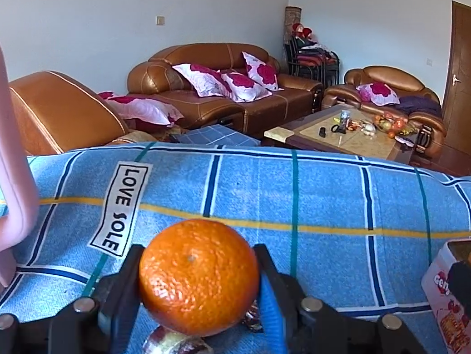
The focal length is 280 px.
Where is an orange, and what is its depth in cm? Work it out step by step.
Position in the image: (199, 271)
Edge pixels: (139, 277), (259, 277)
Span in pixels = 259 - 139 = 120 px
True span: about 4.2 cm
Distance = focal length * true span / span in pixels = 280 * 4.2 / 120 = 9.8 cm
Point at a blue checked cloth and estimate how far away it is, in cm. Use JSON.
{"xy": [358, 228], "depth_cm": 22.7}
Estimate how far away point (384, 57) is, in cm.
298.7
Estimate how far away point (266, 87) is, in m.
2.668
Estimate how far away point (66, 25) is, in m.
1.704
